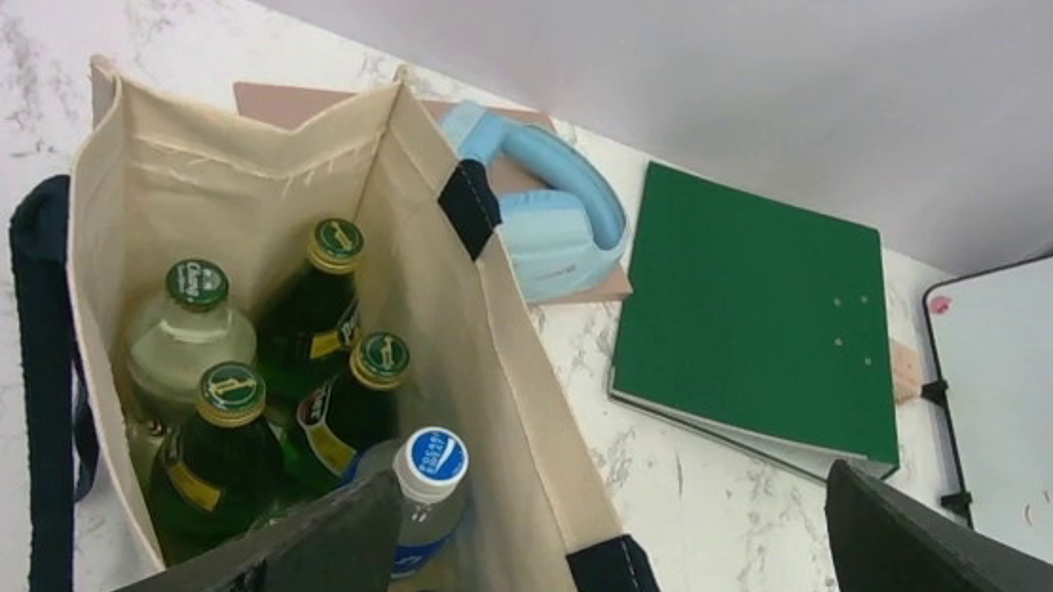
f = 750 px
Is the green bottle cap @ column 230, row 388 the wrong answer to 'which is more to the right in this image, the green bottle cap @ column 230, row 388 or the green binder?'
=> yes
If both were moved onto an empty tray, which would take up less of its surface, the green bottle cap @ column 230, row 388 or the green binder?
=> the green bottle cap
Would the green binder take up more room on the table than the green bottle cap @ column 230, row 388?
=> yes
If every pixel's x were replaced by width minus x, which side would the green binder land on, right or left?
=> left
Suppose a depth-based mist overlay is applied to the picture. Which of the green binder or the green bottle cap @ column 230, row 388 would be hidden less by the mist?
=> the green bottle cap
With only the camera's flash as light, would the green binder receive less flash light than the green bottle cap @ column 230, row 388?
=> yes
